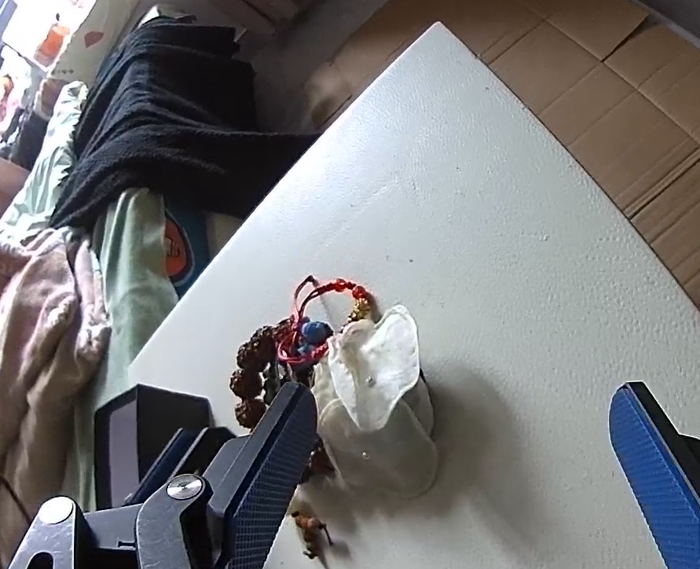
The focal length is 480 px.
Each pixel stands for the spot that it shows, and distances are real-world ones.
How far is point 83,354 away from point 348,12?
1162mm

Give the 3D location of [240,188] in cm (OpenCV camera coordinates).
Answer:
(-19.5, -16.3, 82.3)

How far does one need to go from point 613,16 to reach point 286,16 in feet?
3.538

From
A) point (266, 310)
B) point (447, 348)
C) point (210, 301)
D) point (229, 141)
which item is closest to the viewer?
point (447, 348)

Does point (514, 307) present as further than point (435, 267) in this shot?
No

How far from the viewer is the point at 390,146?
0.272 m

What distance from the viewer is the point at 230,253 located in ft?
1.212

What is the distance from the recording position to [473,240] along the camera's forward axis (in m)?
0.214

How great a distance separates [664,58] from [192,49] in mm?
1022

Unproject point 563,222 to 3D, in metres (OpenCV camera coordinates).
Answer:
(0.086, -0.025, 0.181)

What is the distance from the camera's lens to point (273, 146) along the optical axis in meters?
0.881

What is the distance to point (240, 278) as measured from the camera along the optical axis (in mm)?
349

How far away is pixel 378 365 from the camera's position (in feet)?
0.627

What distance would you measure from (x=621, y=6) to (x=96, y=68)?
63.03 inches

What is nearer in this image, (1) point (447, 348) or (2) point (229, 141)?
(1) point (447, 348)

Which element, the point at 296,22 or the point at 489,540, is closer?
the point at 489,540

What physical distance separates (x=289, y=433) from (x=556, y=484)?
0.110 meters

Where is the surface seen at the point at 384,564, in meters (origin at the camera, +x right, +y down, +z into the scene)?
(0.010, 0.131, 0.201)

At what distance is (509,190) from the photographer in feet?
0.673

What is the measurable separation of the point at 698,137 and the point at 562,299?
0.553m

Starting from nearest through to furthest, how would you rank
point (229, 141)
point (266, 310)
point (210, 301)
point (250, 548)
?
point (250, 548), point (266, 310), point (210, 301), point (229, 141)

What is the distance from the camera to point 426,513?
194mm

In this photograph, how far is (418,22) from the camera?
3.344 feet
